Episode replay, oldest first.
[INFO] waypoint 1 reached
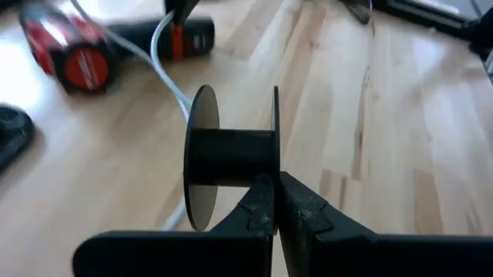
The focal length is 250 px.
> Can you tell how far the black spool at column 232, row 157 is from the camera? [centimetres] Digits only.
10.9
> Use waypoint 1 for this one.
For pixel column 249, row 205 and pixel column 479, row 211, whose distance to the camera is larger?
pixel column 479, row 211
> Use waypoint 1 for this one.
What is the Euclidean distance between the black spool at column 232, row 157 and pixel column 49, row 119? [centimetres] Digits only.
23.9
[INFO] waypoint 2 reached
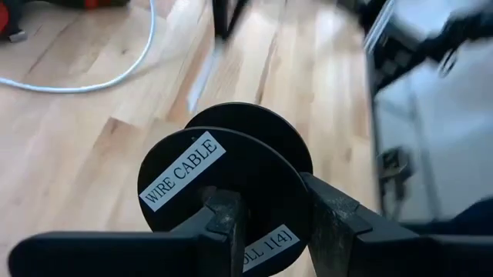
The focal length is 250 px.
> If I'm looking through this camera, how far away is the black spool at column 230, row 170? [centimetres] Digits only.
8.6
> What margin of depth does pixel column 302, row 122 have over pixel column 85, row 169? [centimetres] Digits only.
15.8
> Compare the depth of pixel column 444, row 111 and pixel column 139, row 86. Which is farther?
pixel column 444, row 111
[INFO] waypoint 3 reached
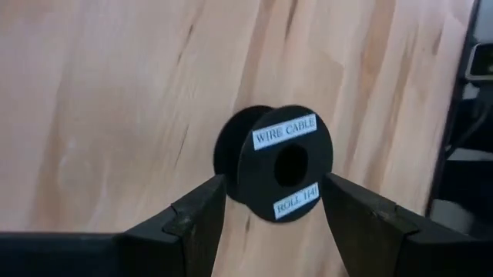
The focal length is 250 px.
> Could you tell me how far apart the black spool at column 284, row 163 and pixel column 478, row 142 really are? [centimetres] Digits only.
28.6
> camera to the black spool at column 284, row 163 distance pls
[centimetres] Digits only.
14.8
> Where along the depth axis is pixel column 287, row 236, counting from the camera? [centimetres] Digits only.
19.3
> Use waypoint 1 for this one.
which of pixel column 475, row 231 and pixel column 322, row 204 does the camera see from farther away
pixel column 475, row 231
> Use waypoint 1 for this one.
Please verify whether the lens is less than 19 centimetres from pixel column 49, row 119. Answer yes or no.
no
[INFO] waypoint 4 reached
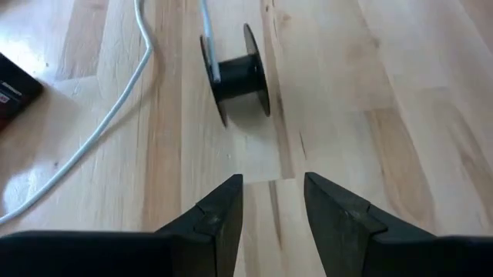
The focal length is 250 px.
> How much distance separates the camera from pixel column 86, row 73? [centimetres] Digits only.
24.6
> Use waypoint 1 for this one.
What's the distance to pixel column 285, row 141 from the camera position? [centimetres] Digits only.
28.5
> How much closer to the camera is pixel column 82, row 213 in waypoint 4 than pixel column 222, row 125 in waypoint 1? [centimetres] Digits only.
9.1
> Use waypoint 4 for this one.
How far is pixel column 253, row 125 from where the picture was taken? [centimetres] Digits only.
20.4
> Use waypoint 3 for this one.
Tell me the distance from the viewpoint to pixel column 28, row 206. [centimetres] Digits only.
11.3
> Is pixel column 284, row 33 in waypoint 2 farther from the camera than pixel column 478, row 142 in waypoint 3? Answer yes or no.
yes
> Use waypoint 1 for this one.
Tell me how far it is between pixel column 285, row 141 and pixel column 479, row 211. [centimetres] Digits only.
22.9
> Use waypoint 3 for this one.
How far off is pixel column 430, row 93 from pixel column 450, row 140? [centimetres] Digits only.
7.7
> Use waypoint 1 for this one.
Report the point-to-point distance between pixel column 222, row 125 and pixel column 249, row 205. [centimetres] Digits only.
21.4
